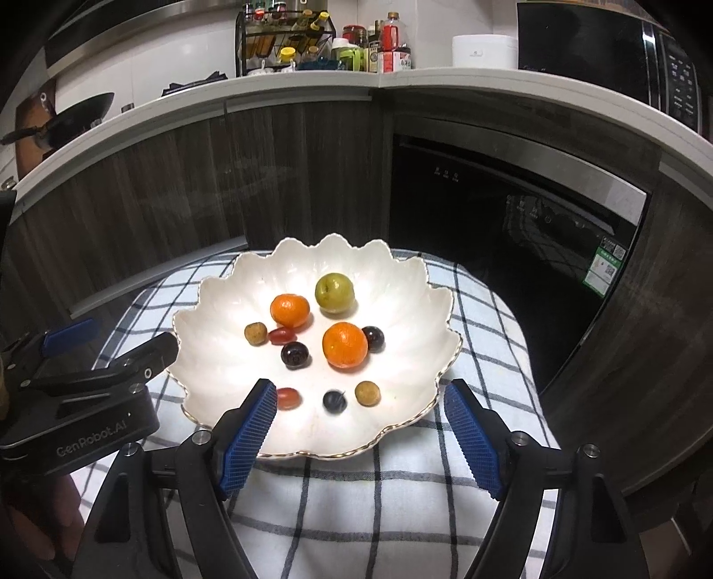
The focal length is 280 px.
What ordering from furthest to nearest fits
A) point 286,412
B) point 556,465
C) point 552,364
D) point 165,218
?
point 165,218, point 552,364, point 286,412, point 556,465

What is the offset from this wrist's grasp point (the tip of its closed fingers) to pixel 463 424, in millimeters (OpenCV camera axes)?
(38, 8, -37)

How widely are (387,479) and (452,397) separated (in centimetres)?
13.5

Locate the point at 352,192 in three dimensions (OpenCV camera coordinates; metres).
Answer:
(-0.021, -0.317, 0.709)

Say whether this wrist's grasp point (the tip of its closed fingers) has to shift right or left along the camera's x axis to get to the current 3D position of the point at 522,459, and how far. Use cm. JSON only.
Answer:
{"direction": "right", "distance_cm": 4.7}

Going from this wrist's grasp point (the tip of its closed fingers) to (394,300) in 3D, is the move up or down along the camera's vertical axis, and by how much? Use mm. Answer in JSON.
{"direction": "up", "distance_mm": 45}

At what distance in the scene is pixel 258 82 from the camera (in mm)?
398

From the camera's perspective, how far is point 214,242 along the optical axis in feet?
1.965

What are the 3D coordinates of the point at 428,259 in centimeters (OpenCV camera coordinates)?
(11.0, -7.7, 43.1)

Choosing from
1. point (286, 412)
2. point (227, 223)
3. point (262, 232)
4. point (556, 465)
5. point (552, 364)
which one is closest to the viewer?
point (556, 465)

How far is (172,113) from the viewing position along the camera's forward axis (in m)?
0.358

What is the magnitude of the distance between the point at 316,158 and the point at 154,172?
15.44 inches

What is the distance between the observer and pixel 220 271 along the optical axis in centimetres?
42.3

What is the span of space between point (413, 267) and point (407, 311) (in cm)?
5.2

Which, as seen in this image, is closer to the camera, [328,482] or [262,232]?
[328,482]

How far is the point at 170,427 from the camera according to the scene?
215 millimetres

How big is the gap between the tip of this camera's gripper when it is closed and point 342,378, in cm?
14.2

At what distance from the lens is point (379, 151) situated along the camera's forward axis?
0.663 metres

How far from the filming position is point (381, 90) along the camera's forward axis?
0.543 meters

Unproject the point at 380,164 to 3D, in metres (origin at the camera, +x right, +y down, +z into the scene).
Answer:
(0.056, -0.398, 0.690)

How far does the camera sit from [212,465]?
0.209 feet

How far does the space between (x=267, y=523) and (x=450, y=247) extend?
608 mm

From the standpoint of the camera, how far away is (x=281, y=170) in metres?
0.578

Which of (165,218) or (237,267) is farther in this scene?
(165,218)

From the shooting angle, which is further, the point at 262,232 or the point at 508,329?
the point at 262,232

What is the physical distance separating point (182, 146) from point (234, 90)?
16.2cm

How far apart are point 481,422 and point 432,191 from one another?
59.2 cm
